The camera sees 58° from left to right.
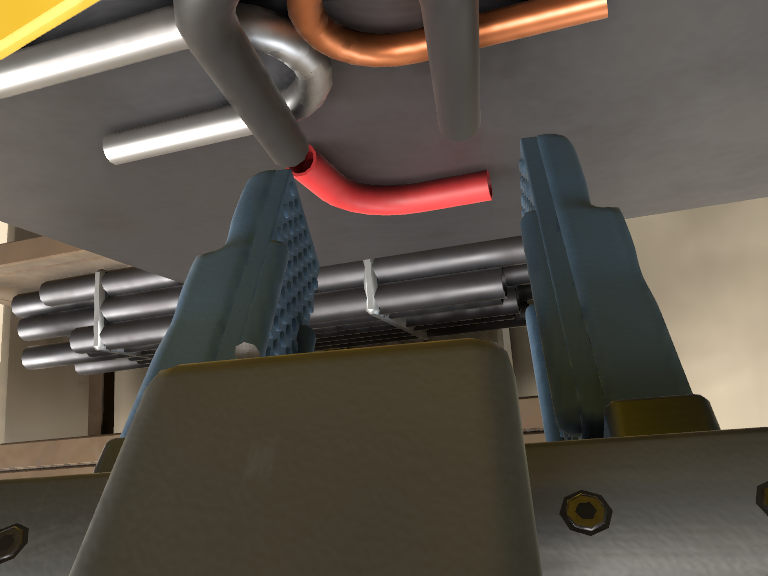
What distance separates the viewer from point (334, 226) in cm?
59.1

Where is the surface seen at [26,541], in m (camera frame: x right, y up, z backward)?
(-0.038, -0.027, -0.075)

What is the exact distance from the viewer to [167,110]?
37.7cm

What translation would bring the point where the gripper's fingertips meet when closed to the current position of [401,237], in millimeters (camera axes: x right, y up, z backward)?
(10, 28, -479)

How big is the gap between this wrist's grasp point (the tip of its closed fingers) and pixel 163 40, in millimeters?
182

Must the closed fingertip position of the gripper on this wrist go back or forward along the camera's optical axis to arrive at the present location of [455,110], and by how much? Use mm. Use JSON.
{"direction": "forward", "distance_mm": 164}

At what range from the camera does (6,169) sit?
1.428 ft

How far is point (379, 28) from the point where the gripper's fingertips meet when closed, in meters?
0.189

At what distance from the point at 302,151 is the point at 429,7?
0.418ft

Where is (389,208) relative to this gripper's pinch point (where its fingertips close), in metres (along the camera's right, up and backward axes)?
(-0.002, 0.039, -0.341)

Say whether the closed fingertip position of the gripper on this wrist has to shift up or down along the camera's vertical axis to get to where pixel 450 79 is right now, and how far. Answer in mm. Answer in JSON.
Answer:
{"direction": "up", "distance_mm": 70}

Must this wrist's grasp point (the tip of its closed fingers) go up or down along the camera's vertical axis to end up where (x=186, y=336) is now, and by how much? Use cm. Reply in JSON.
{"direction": "down", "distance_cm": 2.6}

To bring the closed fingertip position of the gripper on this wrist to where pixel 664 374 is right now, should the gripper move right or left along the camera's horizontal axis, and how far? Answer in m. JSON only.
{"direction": "right", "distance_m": 0.030}

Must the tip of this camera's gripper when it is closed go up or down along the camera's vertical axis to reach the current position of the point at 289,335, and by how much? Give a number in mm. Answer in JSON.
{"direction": "down", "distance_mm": 28}

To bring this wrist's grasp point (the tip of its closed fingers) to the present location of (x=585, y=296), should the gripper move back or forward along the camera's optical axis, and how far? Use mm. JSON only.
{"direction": "back", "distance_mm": 54}

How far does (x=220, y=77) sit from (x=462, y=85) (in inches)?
4.00

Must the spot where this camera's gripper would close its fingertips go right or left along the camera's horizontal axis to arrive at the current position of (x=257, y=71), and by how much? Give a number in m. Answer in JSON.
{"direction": "left", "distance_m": 0.058}

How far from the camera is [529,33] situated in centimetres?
30.4

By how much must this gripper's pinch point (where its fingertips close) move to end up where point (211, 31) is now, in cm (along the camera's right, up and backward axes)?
(-6.7, 7.2, -8.8)
